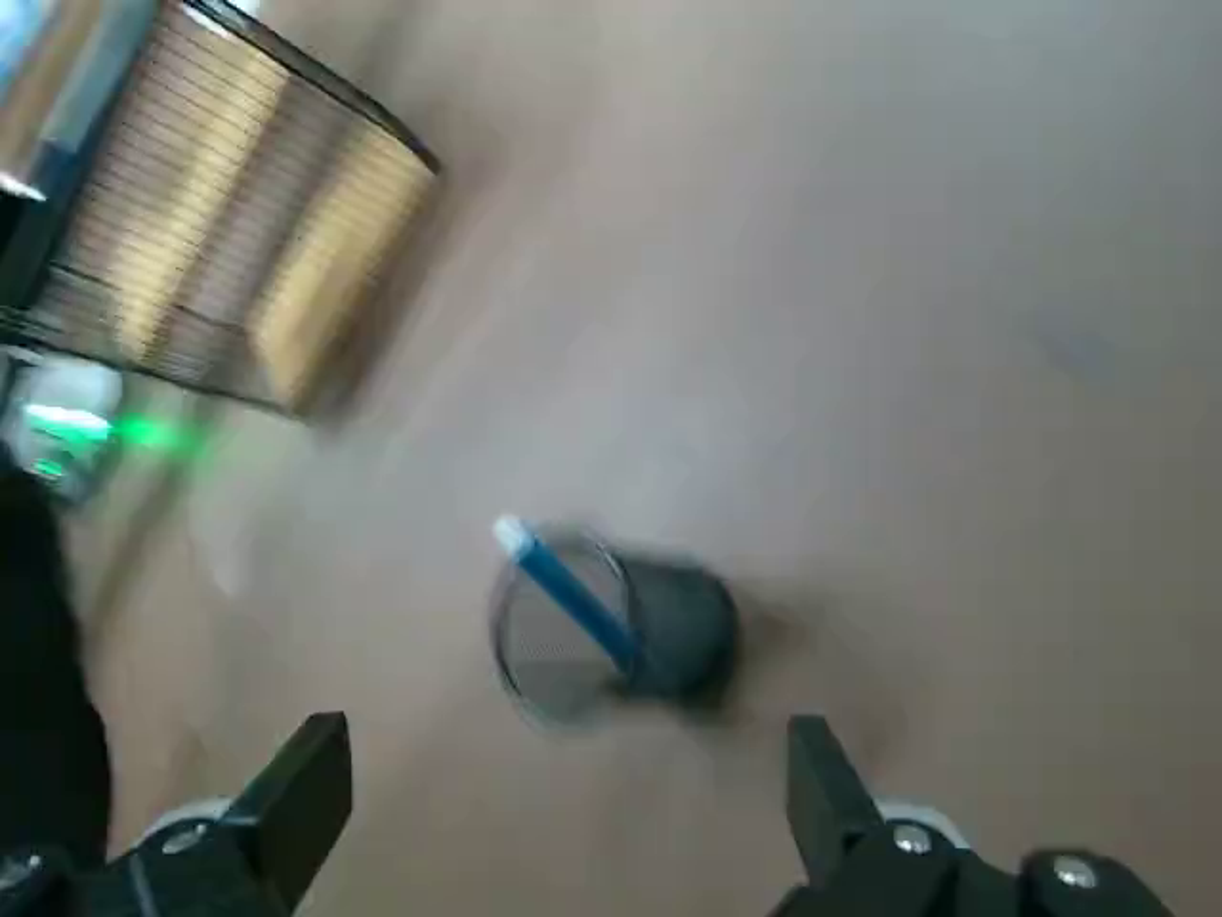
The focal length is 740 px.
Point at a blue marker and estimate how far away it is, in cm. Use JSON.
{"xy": [575, 593], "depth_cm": 33.3}
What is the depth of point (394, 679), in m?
0.559
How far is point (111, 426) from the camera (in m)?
1.083
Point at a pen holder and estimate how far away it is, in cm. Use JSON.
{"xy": [650, 631], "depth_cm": 35.5}
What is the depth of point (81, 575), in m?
1.046
